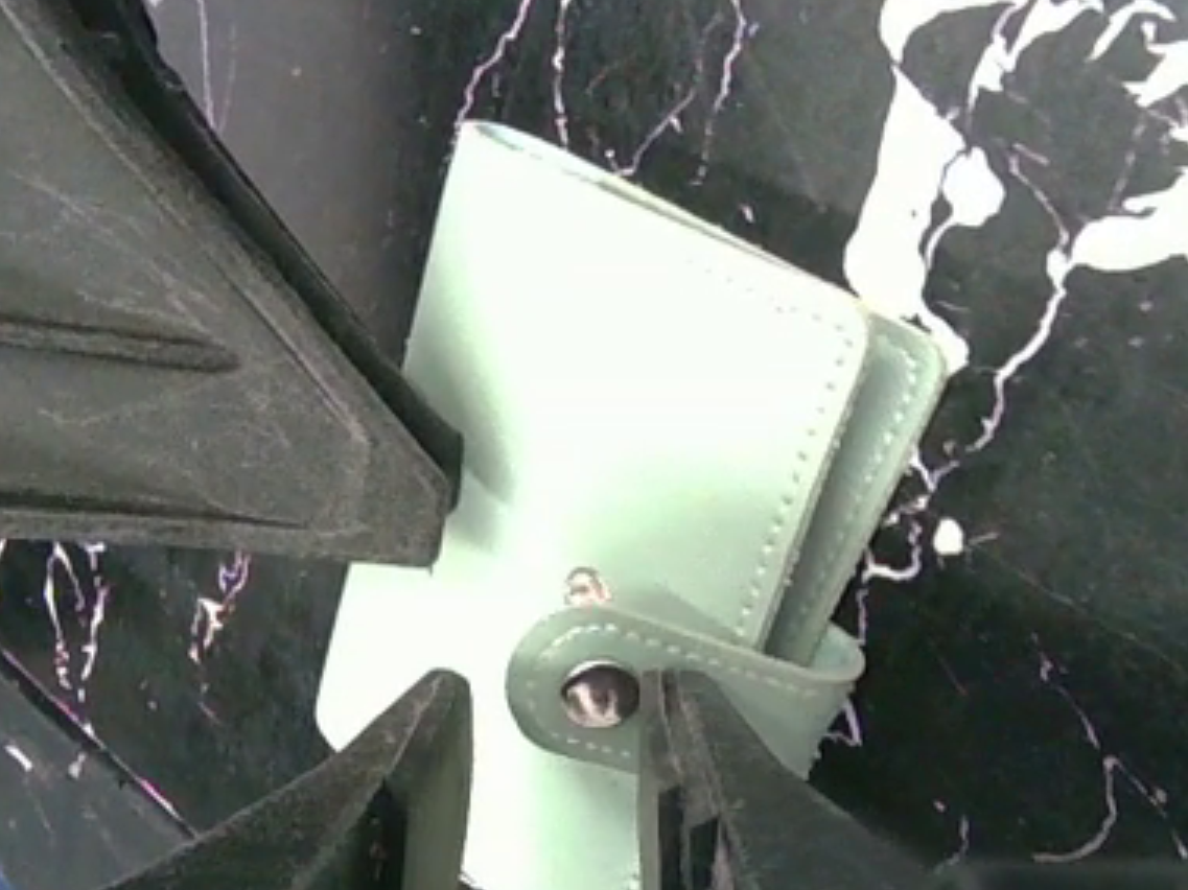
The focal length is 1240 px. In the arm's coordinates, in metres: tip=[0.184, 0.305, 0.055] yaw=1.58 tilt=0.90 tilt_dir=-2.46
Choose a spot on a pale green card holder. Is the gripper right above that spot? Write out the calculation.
Pale green card holder: pixel (691, 421)
Going straight down, the gripper lands at: (552, 689)
Error right in the picture ~ 0.006 m
Error up in the picture ~ 0.031 m
Picture right, in the arm's axes = (cos(yaw), sin(yaw)) = (cos(1.58), sin(1.58)) = (-0.009, 1.000)
Picture up, in the arm's axes = (-sin(yaw), cos(yaw)) = (-1.000, -0.009)
Move = error right * picture right + error up * picture up = 0.006 * (-0.009, 1.000) + 0.031 * (-1.000, -0.009) = (-0.031, 0.006) m
Target = tip + move = (0.184, 0.305) + (-0.031, 0.006) = (0.153, 0.311) m
Distance to move = sqrt((-0.031)**2 + 0.006**2) = 0.032 m
Lined up (within 0.02 m)? 0.032 >= 0.02, so no
